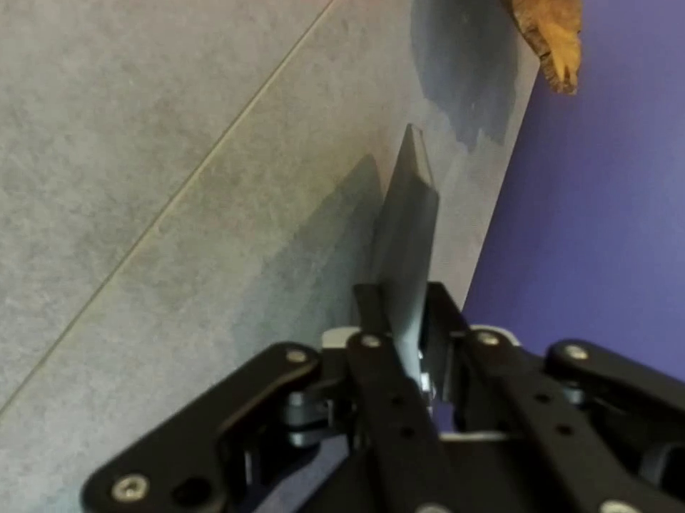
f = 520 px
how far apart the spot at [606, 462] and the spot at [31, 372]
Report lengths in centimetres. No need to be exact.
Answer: 11 cm
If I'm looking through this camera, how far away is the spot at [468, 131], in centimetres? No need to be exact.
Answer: 36 cm
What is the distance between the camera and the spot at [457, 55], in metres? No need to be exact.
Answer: 0.33 m
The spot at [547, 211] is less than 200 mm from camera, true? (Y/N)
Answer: N
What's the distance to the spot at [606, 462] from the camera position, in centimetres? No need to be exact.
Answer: 8 cm
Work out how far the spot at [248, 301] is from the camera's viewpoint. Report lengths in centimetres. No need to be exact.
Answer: 17 cm
